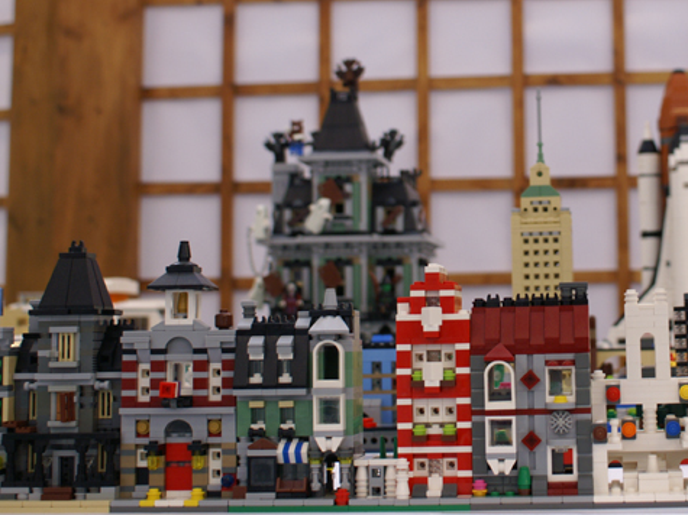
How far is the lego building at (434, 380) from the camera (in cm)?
74.4
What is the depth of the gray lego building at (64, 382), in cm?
75.7
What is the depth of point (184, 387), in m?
0.724
